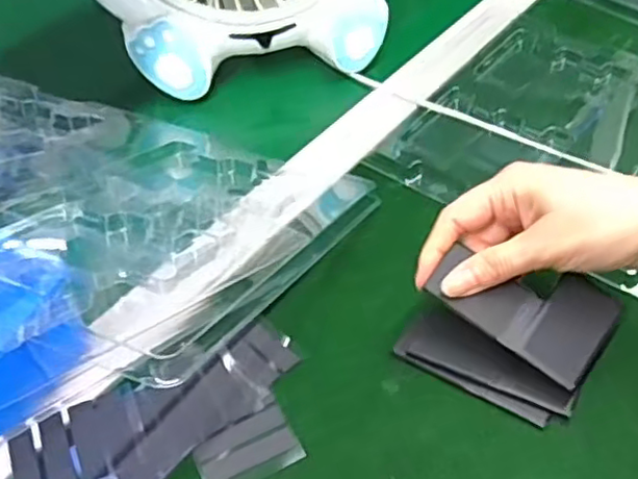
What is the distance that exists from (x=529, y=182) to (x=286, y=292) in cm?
16.7

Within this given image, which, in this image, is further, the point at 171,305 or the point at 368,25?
the point at 368,25

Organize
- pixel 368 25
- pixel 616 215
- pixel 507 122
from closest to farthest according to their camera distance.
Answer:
pixel 616 215, pixel 507 122, pixel 368 25

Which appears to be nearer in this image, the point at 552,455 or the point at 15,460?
the point at 552,455

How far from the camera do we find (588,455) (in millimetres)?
322

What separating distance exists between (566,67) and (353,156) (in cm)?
21.5

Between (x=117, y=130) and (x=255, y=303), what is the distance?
0.578 feet

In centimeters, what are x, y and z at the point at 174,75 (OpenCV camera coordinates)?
(-10.3, -11.9, 54.7)

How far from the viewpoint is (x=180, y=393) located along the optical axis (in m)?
0.378

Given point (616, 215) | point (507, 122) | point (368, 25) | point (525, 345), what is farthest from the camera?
point (368, 25)

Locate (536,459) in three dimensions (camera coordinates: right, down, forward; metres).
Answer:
(0.111, 0.113, 0.325)

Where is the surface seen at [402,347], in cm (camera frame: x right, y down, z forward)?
(4.8, 6.2, 38.2)

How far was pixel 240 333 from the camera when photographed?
0.407m

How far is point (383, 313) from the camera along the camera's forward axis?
0.398m

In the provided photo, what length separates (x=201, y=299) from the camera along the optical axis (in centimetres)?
41.8

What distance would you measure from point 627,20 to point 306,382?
475mm

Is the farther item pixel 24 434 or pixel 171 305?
pixel 171 305

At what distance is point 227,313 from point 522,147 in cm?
24.6

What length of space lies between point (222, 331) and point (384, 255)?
0.110 m

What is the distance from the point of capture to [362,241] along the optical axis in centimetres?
44.9

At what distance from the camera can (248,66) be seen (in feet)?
1.953

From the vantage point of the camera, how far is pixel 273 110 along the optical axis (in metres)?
0.610

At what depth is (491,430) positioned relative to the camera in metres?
0.339
